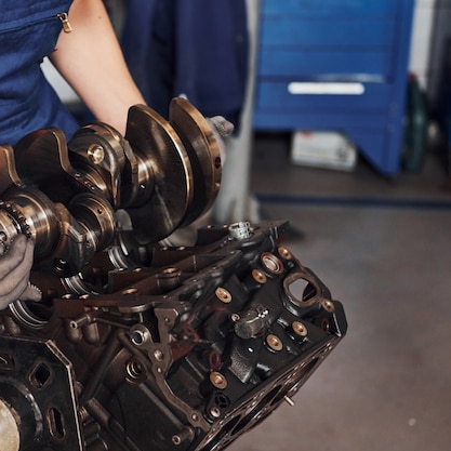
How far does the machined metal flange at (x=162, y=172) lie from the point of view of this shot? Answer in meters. 1.95 m
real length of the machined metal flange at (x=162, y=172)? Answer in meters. 0.18 m
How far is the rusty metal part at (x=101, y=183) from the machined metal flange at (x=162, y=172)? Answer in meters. 0.10 m
